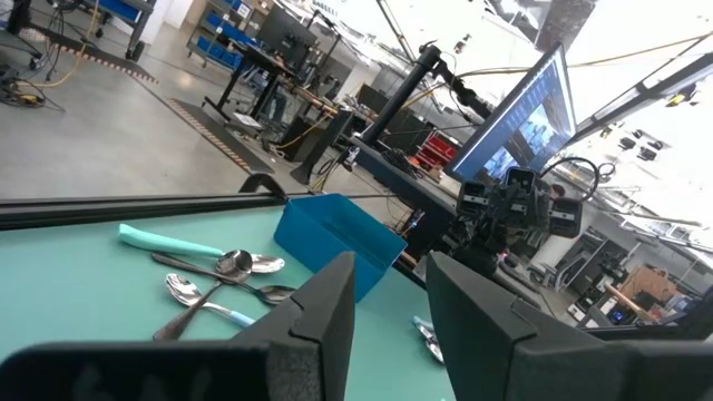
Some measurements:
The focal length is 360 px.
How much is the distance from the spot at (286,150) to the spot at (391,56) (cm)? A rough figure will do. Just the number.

175

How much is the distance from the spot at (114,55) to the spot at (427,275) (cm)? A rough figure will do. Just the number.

485

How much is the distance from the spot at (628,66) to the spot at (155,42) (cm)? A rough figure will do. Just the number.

557

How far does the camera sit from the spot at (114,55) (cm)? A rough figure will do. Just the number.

382

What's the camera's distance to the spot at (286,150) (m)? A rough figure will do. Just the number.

4.30

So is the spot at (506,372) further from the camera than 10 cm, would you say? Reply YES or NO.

NO

